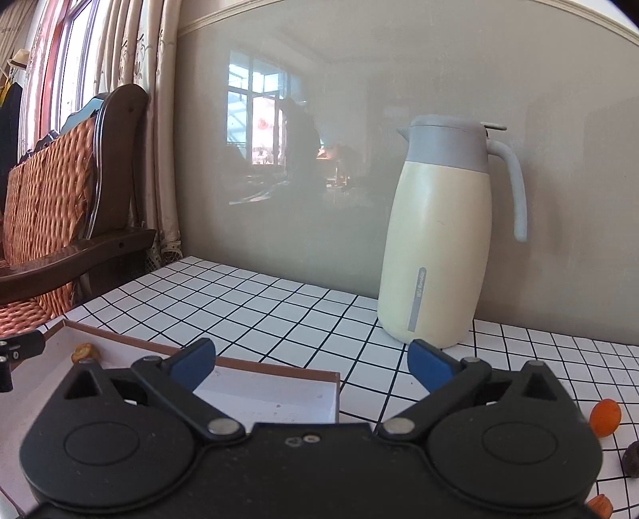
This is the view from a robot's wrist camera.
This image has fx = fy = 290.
The point at (447, 394) is how far from the camera? -> Approx. 0.068 m
Give me the depth of the point at (152, 240). -> Approx. 0.603 m
Could you work out the distance between the point at (185, 262) and the cream jug seen at (439, 248)? -> Approx. 0.504 m
hey which is further back, the checked tabletop seen at (280, 315) or the cream jug seen at (439, 248) -> The checked tabletop
Which is closest to the camera between the point at (417, 216) and the point at (352, 151)? -> The point at (417, 216)
What's the distance from my viewpoint to the point at (185, 262)? -> Approx. 0.597 m
Looking at this photo, what's the depth of the point at (407, 264)? -> Approx. 0.330 m
